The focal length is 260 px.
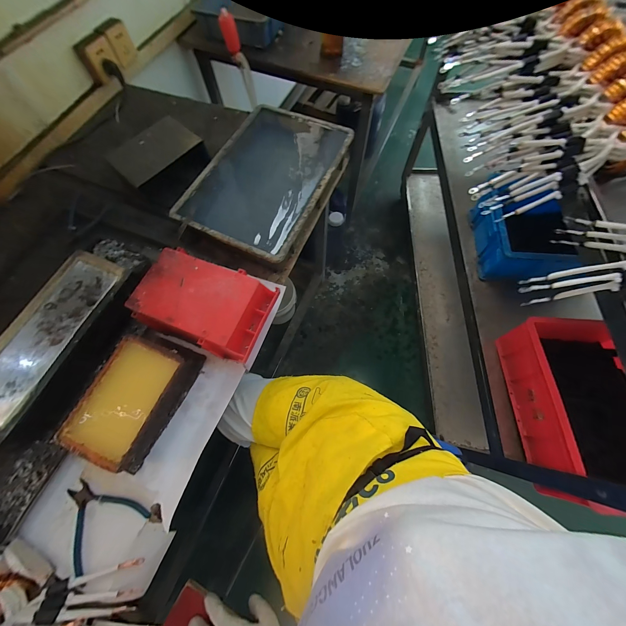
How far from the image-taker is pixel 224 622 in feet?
1.47

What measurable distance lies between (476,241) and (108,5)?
55.05 inches

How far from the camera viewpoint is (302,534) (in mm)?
370

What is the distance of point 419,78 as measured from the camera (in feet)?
6.84

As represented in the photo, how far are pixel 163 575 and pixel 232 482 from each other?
31.3 cm

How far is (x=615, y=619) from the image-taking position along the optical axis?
0.13 m

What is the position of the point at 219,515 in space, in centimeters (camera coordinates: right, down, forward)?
(-36.0, 78.3, 101.4)

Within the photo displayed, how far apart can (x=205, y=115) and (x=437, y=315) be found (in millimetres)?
1234

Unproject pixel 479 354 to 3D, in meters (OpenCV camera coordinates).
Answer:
(0.501, 0.124, 0.790)

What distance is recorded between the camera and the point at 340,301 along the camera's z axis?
147.5 centimetres

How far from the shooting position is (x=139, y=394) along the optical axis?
0.53m

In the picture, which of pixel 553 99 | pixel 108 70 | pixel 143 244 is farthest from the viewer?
pixel 108 70

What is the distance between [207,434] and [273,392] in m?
0.14

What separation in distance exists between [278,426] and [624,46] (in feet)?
3.27

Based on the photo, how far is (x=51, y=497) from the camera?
46.6cm

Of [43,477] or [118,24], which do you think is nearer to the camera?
[43,477]

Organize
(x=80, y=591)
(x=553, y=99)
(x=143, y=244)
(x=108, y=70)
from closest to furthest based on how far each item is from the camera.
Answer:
(x=80, y=591), (x=553, y=99), (x=143, y=244), (x=108, y=70)

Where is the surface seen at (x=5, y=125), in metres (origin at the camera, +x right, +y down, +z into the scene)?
(-0.862, -0.527, 0.737)

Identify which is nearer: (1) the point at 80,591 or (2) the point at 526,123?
(1) the point at 80,591

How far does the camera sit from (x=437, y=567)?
0.18m

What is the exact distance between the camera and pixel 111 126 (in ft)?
2.74

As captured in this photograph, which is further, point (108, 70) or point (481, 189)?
point (108, 70)

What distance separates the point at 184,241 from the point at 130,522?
596 millimetres
